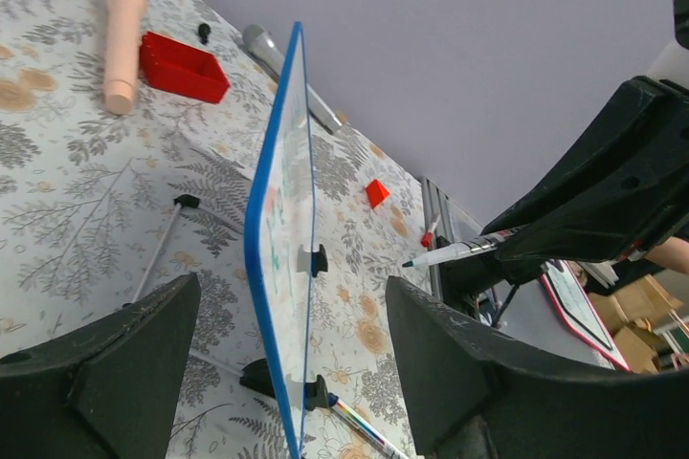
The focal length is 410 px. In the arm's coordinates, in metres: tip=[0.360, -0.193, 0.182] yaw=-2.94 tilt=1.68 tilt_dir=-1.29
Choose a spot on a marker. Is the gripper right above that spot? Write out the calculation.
Marker: pixel (458, 251)
Where the gripper would land: (129, 439)
Gap right in the picture ≈ 0.119 m
Gap up in the picture ≈ 0.082 m
Picture right, in the arm's axes = (cos(yaw), sin(yaw)) = (cos(-2.94), sin(-2.94)) = (-0.980, -0.200)
Picture up, in the arm's axes = (-sin(yaw), cos(yaw)) = (0.200, -0.980)
Move = gap right * picture right + gap up * picture up = 0.119 * (-0.980, -0.200) + 0.082 * (0.200, -0.980) = (-0.100, -0.104) m
New position = tip + move = (0.360, -0.193) + (-0.100, -0.104) = (0.260, -0.297) m
Length of the move = sqrt((-0.100)^2 + (-0.104)^2) = 0.144 m
Lined up (within 0.02 m)? 0.144 >= 0.02, so no
